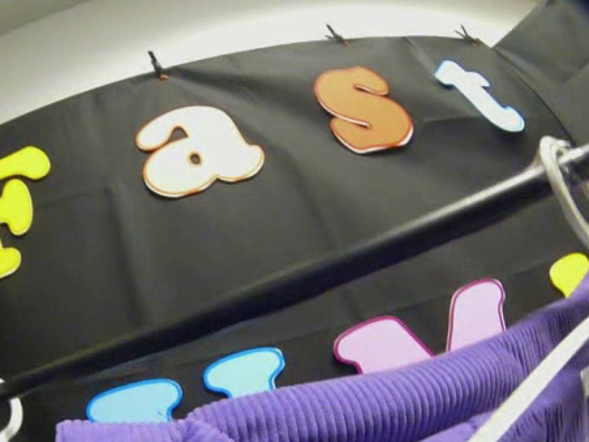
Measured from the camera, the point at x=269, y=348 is 575 millimetres away.
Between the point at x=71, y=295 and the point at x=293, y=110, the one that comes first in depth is the point at x=71, y=295.
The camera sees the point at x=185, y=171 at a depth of 818 millimetres.
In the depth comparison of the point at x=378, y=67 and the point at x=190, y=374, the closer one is the point at x=190, y=374.
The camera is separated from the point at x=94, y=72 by 1163 millimetres.
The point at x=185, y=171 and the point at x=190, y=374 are 458 millimetres apart.
